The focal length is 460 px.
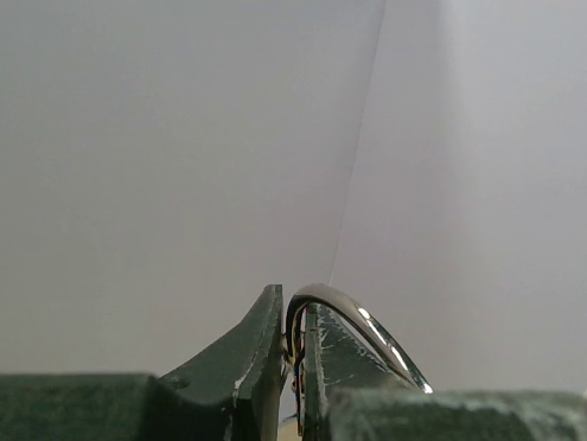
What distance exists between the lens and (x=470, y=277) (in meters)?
0.748

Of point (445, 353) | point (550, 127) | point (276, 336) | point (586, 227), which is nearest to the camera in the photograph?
point (276, 336)

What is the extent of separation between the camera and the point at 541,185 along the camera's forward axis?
67.5cm

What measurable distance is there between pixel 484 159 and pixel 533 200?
106 mm

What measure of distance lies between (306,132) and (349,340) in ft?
2.505

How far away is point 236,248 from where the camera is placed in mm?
787

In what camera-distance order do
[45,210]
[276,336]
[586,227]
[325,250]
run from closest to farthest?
[276,336], [45,210], [586,227], [325,250]

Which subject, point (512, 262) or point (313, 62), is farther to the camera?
point (313, 62)

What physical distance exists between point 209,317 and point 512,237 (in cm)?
50.7

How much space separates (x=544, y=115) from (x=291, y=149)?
415mm

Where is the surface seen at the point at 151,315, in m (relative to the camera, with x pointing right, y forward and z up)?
(-0.212, 0.704, -0.143)

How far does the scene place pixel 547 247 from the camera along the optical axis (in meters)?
0.663

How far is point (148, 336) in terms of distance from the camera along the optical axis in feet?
2.325

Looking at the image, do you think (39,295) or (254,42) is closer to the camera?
(39,295)

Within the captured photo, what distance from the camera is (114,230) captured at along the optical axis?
2.092ft

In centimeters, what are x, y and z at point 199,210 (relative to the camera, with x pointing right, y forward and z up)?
(-14.3, 72.1, 1.6)

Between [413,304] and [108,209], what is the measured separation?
52.8cm

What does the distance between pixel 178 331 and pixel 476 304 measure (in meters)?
0.483

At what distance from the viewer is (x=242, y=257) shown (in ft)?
2.623

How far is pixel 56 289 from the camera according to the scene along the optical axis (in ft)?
1.979

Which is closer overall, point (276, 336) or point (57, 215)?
point (276, 336)

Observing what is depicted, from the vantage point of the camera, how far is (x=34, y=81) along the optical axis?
536mm

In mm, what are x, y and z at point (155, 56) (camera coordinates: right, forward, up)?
(-183, 623, 219)
